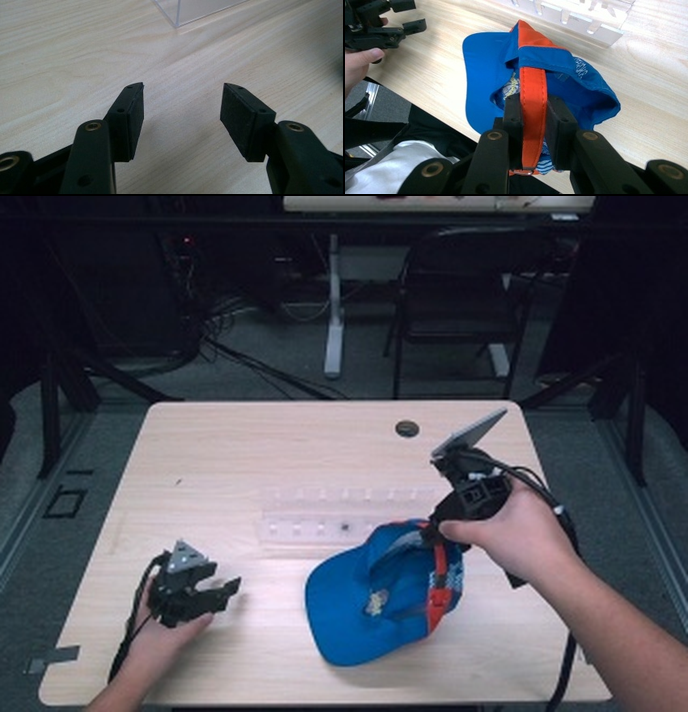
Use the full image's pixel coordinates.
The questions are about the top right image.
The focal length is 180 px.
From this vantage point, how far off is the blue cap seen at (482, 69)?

approximately 31.3 cm

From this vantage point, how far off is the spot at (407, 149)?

approximately 37.9 cm

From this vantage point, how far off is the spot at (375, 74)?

approximately 39.9 cm

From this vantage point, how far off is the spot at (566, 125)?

approximately 7.4 cm

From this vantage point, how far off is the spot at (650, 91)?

approximately 24.6 cm

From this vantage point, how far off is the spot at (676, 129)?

approximately 24.0 cm

